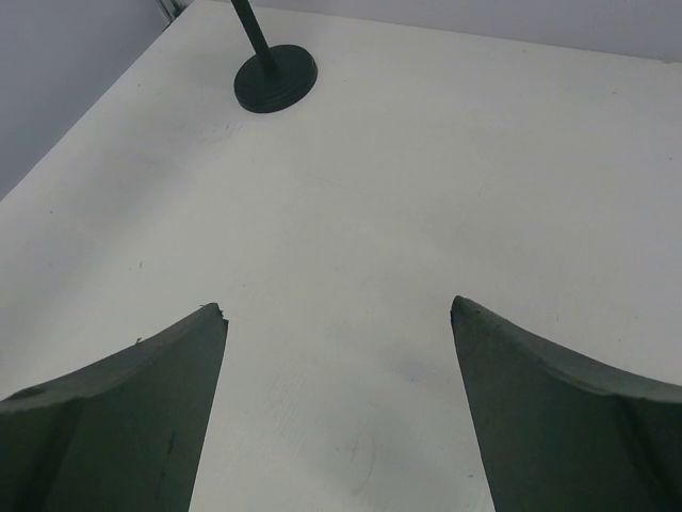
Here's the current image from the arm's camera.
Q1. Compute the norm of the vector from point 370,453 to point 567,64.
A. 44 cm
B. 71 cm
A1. A

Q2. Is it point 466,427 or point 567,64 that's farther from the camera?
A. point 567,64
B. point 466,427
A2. A

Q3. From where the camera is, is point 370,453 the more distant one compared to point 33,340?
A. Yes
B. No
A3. B

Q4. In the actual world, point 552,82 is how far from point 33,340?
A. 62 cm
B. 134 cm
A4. A

